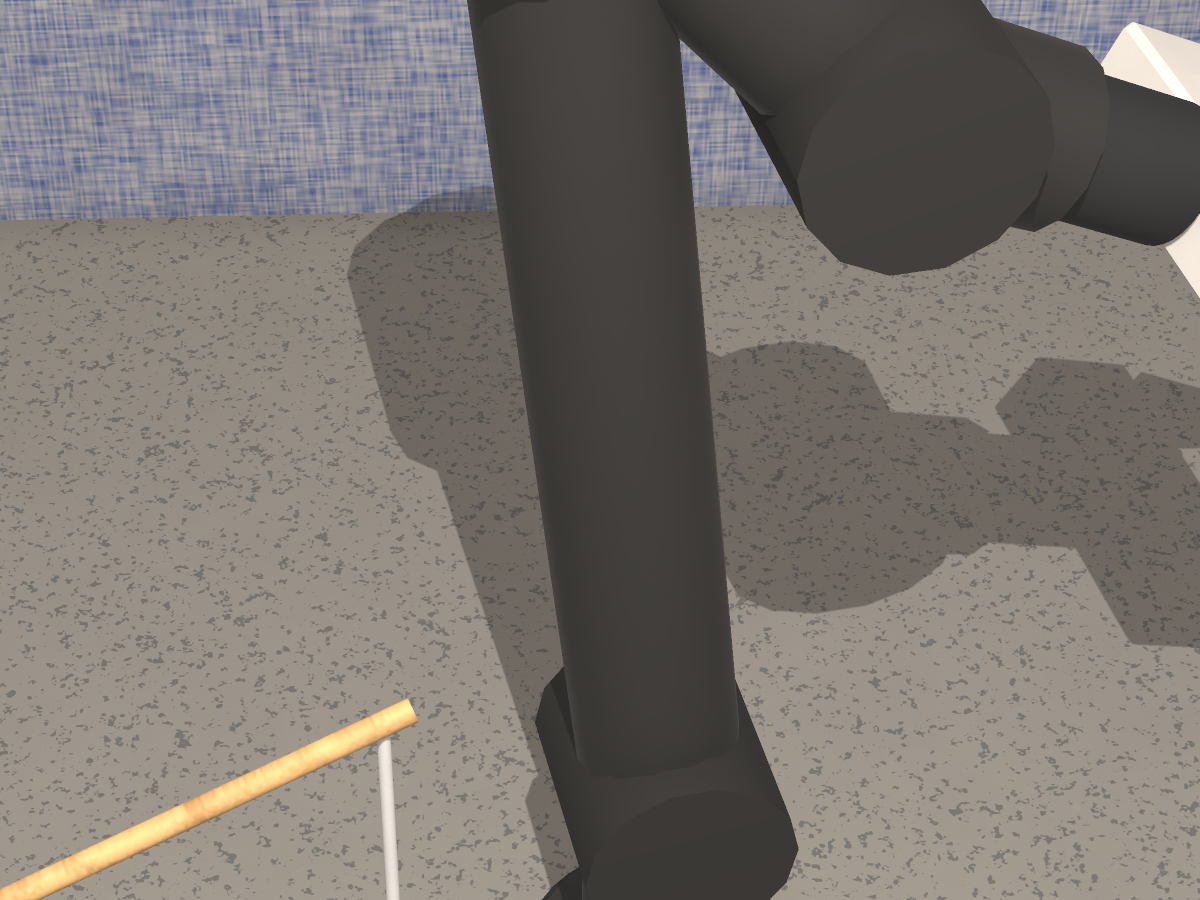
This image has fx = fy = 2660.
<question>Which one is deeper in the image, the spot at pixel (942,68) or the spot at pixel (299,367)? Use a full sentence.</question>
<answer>Seen from the camera, of the spot at pixel (299,367) and the spot at pixel (942,68) the further one is the spot at pixel (299,367).</answer>
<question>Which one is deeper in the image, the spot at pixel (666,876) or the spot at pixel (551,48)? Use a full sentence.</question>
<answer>Seen from the camera, of the spot at pixel (551,48) and the spot at pixel (666,876) the further one is the spot at pixel (666,876).</answer>
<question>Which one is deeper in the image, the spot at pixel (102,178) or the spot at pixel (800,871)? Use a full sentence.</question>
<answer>Seen from the camera, of the spot at pixel (800,871) and the spot at pixel (102,178) the further one is the spot at pixel (102,178).</answer>
